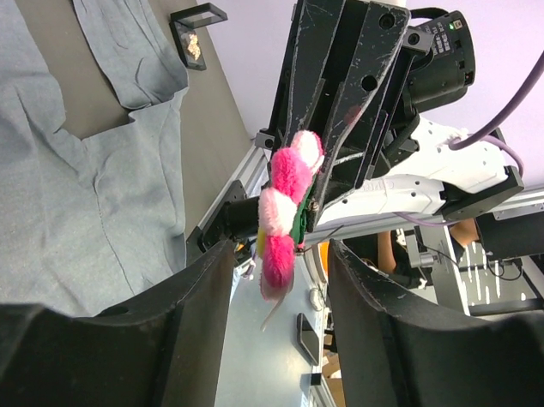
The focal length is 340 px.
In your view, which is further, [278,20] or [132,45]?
[278,20]

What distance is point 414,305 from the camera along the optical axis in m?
0.076

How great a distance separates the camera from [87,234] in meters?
0.297

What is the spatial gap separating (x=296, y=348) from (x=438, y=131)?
561 mm

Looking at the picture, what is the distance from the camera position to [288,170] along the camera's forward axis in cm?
12.5

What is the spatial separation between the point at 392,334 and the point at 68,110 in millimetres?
346

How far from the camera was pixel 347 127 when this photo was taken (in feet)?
0.539

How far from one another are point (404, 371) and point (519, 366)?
2.7 centimetres

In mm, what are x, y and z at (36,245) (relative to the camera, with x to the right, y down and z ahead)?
(-174, 31, 247)

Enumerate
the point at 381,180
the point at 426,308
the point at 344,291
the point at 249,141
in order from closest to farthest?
the point at 426,308, the point at 344,291, the point at 381,180, the point at 249,141

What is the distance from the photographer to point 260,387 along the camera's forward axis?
547 millimetres

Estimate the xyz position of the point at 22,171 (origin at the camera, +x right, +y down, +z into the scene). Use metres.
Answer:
(-0.172, -0.022, 0.231)

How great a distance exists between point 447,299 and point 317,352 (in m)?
0.453

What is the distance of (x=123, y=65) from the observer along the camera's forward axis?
1.297 ft

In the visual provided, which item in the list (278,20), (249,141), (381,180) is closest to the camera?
(381,180)

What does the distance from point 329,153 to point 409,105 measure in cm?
15.6

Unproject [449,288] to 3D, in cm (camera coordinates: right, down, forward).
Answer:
(52.8, 25.4, 98.4)

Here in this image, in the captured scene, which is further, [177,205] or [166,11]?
[166,11]

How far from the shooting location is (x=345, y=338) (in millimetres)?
105

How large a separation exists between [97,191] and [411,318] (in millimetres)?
317

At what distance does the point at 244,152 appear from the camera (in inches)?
28.58

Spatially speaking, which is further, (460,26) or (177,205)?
(177,205)

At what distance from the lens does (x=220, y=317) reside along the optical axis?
11.8 cm
